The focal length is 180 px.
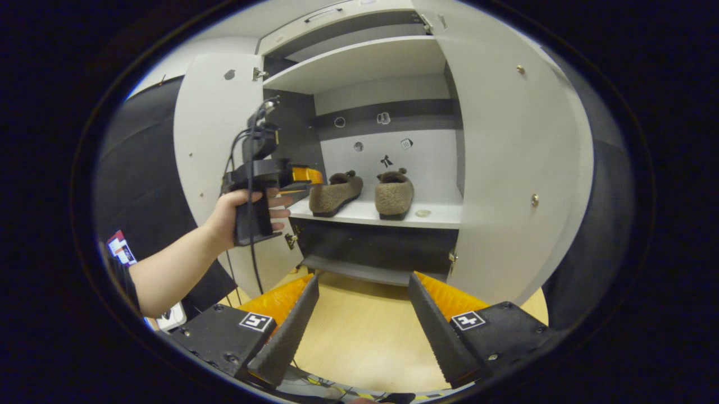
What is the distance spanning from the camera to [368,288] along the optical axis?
21.65 inches

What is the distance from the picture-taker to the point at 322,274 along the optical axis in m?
0.645

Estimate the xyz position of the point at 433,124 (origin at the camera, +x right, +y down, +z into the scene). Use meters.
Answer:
(0.230, -0.300, 0.494)

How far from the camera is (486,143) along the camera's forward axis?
176 millimetres

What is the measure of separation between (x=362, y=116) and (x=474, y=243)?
0.577 meters

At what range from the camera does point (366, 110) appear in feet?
1.827

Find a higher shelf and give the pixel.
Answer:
[365,64]

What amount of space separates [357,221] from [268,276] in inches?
12.37

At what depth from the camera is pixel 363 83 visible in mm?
510

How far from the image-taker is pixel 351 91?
540 millimetres

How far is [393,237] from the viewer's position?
62.2 cm

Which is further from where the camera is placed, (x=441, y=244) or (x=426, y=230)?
(x=426, y=230)

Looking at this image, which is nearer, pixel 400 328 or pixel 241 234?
pixel 241 234

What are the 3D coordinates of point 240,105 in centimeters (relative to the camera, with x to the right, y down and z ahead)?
(-30.9, -28.9, 30.4)

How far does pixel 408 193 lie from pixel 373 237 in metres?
0.309

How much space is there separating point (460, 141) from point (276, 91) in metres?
0.588

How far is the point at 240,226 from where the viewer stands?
0.597 feet

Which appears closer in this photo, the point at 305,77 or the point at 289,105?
the point at 305,77
